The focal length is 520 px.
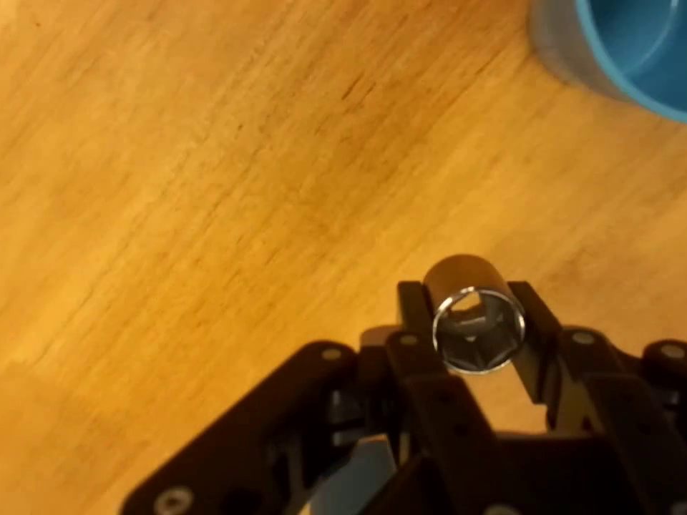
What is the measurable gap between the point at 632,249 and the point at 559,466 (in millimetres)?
156

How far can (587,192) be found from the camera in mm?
206

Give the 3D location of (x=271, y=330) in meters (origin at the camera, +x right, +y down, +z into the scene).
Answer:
(-0.032, 0.033, 0.239)

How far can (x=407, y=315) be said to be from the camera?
142mm

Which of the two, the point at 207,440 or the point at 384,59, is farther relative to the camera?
the point at 384,59

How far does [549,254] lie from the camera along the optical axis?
21.6 centimetres

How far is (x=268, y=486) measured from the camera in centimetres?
8.5

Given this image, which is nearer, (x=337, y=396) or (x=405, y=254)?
(x=337, y=396)

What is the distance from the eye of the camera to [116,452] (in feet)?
0.877

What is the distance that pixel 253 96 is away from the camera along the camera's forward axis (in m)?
0.209

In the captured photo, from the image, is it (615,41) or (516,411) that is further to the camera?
(516,411)

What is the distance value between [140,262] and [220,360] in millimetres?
56

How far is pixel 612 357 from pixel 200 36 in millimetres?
180

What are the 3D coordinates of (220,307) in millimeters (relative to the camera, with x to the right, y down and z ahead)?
(-54, 22, 238)

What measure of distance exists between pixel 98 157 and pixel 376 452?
0.171 meters

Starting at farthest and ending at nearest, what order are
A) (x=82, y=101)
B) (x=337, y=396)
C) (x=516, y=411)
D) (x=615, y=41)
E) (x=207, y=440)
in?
(x=516, y=411) > (x=82, y=101) > (x=615, y=41) > (x=337, y=396) > (x=207, y=440)

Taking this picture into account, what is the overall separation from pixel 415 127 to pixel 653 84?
8.6 cm

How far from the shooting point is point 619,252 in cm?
21.2

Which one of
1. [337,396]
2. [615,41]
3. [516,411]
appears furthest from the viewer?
[516,411]

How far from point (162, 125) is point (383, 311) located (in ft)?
0.391

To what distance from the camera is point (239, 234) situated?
0.227 meters

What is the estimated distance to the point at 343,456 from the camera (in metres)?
0.119

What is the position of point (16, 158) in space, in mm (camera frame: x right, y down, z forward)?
(-134, -41, 226)
